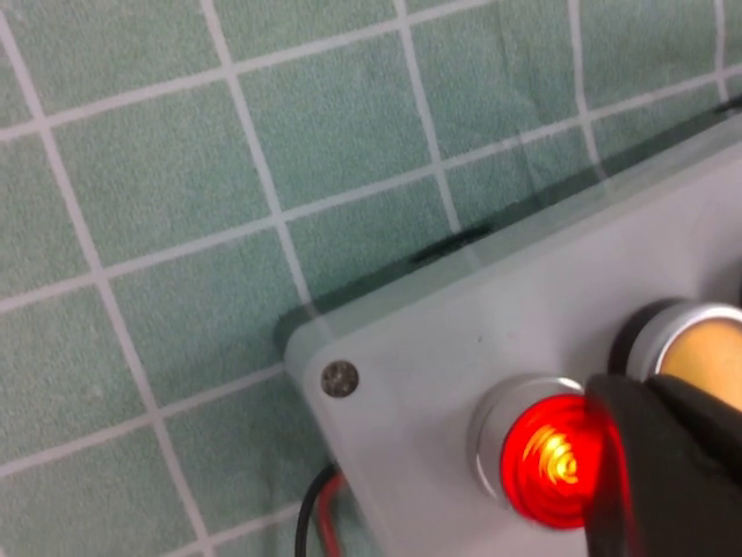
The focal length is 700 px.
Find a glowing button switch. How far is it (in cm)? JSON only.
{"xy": [550, 461], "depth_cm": 11.5}
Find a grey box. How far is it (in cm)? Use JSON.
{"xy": [464, 337], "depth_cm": 12.5}
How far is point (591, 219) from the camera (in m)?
0.128
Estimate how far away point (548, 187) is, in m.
0.193
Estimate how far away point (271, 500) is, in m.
0.187
